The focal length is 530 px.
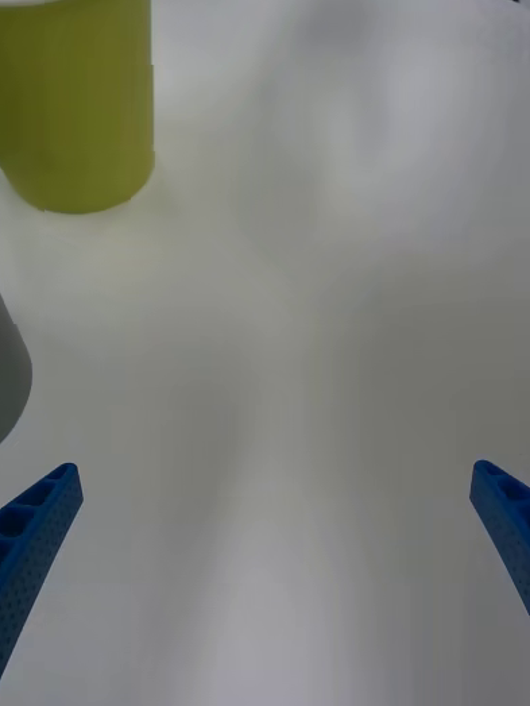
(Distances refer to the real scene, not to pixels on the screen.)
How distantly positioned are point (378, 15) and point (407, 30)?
0.053 m

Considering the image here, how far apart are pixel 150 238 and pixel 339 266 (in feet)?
0.642

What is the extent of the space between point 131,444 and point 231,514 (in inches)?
3.91

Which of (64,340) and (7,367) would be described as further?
(64,340)

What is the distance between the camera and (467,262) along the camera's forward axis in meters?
0.557

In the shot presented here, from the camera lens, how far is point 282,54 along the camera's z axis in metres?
0.704

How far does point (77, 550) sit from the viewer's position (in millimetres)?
401

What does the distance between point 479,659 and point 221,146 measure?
0.554m

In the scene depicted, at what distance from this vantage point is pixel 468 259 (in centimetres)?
55.8

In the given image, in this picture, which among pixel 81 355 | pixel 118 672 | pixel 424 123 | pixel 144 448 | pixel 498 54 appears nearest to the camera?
pixel 118 672

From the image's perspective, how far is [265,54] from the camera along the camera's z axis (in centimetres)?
70.1

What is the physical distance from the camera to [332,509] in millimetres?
427

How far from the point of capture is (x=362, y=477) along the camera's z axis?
0.440m

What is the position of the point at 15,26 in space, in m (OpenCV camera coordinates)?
(-0.169, -0.221, 0.350)

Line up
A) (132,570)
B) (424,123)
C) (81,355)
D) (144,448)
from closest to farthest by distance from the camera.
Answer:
(132,570)
(144,448)
(81,355)
(424,123)

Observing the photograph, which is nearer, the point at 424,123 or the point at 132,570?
the point at 132,570

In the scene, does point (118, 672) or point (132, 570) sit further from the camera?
point (132, 570)

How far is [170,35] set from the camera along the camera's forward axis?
2.322 feet

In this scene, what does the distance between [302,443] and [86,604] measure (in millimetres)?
198

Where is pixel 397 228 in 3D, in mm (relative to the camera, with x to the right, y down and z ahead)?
(145, -136, 571)

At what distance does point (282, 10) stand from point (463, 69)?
0.915ft

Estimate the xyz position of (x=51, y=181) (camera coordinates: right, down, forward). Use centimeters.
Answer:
(-20.4, -16.4, 50.4)

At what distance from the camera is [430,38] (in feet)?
2.465
